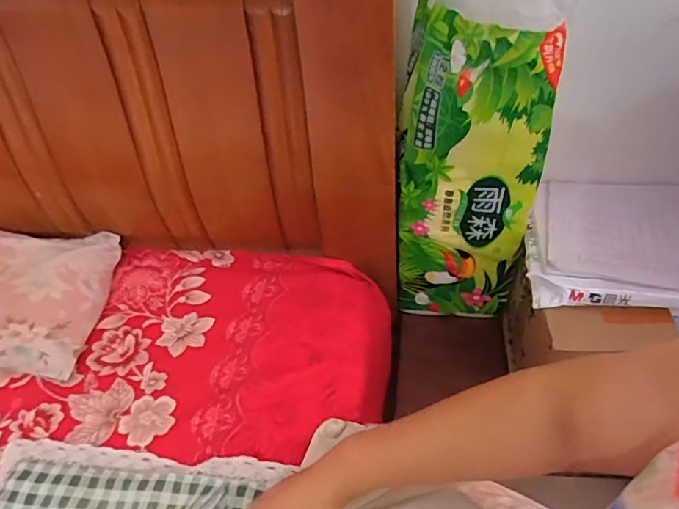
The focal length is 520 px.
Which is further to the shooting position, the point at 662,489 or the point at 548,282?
the point at 548,282

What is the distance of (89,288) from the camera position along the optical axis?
2.769 feet

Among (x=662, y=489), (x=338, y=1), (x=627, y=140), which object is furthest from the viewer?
(x=627, y=140)

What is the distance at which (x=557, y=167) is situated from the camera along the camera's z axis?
812mm

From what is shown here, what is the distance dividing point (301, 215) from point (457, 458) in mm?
464

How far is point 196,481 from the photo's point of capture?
2.163 feet

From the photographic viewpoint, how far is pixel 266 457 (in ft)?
2.24

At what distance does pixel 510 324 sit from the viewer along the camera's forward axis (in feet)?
2.99

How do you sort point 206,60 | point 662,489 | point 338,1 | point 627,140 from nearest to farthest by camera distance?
point 662,489 < point 338,1 < point 206,60 < point 627,140

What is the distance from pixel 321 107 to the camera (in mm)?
687

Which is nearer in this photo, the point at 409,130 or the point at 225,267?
the point at 409,130

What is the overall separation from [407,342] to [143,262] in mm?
471

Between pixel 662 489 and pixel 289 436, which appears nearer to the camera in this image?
pixel 662 489

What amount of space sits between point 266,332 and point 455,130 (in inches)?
15.79

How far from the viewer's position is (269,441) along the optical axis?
0.69m

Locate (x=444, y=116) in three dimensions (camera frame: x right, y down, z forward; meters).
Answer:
(0.132, -0.171, 0.641)

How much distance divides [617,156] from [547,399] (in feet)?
1.77

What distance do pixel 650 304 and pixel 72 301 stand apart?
2.696ft

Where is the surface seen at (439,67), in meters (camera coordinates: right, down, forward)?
(0.121, -0.224, 0.620)

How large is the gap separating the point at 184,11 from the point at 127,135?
0.718 ft

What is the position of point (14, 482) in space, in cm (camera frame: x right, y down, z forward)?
(-39.2, 28.0, 68.9)

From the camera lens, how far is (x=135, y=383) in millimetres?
774

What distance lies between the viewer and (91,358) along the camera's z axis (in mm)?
809
